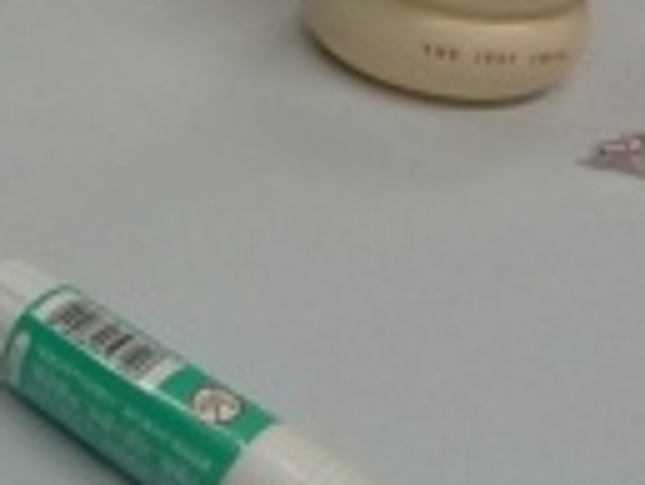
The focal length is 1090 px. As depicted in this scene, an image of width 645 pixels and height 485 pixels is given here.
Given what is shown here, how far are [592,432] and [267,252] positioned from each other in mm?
93

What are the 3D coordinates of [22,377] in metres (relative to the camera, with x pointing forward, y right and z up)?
(0.220, -0.063, -0.028)

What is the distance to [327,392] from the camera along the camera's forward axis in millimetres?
251

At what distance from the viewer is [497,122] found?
14.84 inches

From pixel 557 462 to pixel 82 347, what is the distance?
108mm

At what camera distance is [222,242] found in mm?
292

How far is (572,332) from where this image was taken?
288 millimetres

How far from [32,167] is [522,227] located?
0.142 metres

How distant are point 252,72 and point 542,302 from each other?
137 mm

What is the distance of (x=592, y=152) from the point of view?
364 millimetres

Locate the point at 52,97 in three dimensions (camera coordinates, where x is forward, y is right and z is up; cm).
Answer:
(34.0, -8.7, 4.6)

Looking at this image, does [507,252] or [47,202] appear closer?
[47,202]

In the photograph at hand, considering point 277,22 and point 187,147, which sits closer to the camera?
point 187,147

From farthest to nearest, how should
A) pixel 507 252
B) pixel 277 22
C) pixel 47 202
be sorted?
pixel 277 22, pixel 507 252, pixel 47 202

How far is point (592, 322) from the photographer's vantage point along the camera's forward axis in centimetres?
29.2

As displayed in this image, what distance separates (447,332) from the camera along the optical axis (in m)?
0.278

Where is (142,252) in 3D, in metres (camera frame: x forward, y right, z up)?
(0.282, -0.048, -0.003)

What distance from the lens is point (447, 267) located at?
301mm

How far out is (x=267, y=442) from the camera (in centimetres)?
20.0

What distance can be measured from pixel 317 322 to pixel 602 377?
70 millimetres

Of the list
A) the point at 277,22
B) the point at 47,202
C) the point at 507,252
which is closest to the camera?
the point at 47,202
